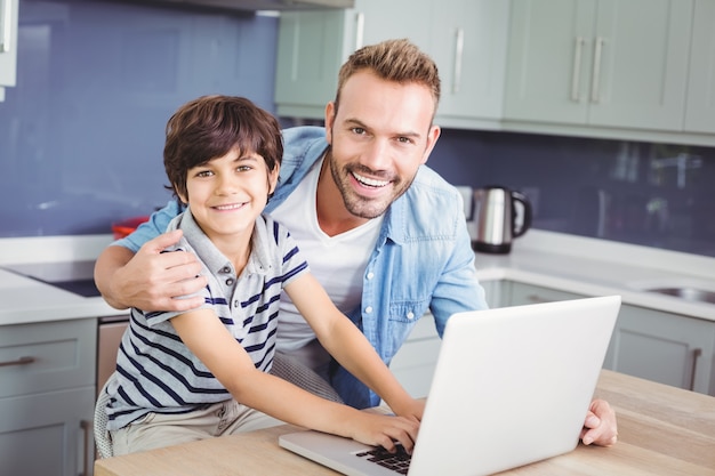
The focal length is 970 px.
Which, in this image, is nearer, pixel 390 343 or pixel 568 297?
pixel 390 343

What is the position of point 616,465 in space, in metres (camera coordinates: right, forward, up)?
(0.39, 1.46, -0.34)

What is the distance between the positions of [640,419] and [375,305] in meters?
0.64

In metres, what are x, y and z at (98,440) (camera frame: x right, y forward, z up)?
(-0.48, 1.79, -0.37)

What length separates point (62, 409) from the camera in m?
2.49

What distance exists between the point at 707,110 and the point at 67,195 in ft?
6.95

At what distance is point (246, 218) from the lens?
1.68 metres

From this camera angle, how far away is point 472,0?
144 inches

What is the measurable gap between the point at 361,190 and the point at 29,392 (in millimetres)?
1074

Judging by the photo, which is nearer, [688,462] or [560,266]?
[688,462]

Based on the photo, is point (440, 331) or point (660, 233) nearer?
point (440, 331)

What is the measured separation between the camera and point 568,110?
11.9ft

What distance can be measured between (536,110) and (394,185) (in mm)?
1952

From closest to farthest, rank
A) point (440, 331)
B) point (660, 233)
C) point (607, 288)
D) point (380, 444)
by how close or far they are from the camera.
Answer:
point (380, 444) < point (440, 331) < point (607, 288) < point (660, 233)

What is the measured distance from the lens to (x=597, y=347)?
1.46 metres

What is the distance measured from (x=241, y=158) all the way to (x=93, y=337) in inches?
40.4

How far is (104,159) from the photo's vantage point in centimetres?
316

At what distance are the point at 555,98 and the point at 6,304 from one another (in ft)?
7.16

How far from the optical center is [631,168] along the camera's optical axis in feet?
12.4

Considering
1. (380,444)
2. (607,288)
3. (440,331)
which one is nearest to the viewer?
(380,444)

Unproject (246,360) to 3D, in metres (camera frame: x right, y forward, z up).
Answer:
(-0.18, 1.57, -0.20)

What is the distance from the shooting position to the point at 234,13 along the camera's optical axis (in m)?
3.42

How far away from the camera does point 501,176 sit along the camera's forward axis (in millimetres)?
4285
